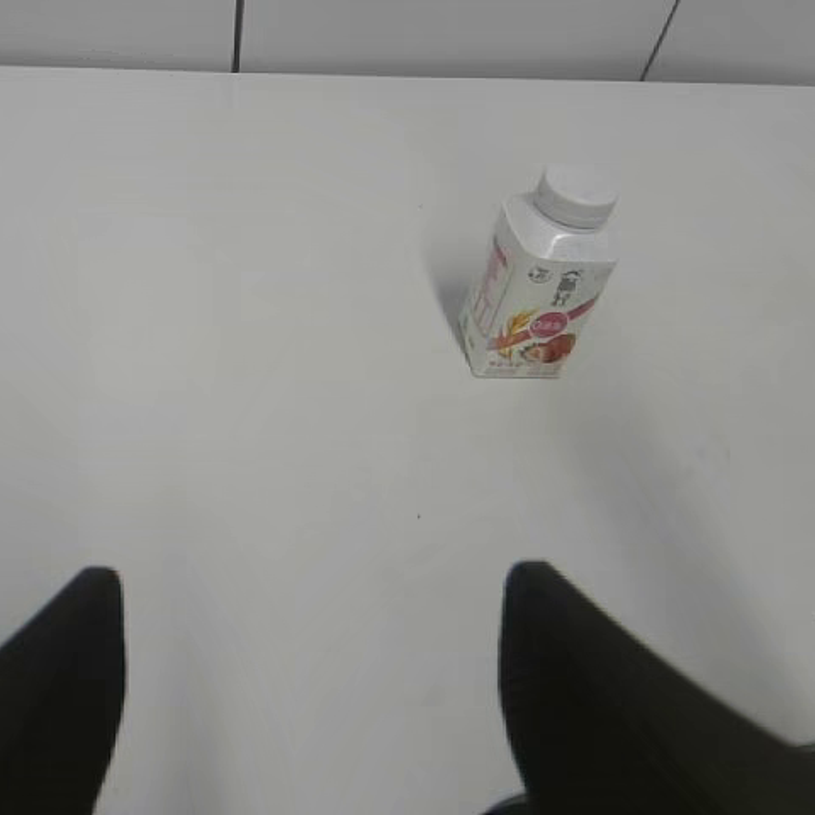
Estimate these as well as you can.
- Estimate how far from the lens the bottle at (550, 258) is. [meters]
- approx. 0.413 m
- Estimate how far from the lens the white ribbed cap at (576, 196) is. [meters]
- approx. 0.405 m
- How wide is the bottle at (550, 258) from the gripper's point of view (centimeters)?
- approx. 5.9 cm
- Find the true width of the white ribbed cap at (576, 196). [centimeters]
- approx. 3.7 cm
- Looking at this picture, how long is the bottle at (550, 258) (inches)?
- approx. 4.8 in
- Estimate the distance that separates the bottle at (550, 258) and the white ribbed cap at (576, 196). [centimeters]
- approx. 3.2 cm
